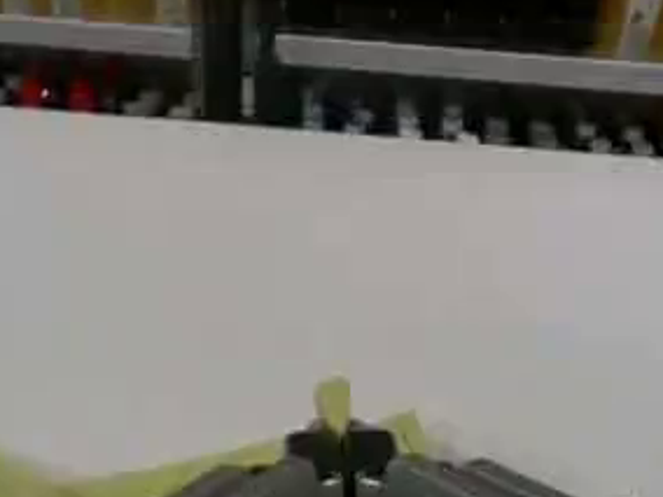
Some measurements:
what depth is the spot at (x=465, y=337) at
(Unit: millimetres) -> around 382 mm
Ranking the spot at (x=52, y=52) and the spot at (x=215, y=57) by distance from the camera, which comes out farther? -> the spot at (x=52, y=52)
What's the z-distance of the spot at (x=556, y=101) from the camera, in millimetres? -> around 1291 mm
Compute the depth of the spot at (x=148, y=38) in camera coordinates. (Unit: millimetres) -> around 1045 mm
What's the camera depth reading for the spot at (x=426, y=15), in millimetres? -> around 1053 mm
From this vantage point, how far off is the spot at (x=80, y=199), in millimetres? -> around 476 mm
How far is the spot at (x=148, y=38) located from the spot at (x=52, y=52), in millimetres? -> around 276 mm
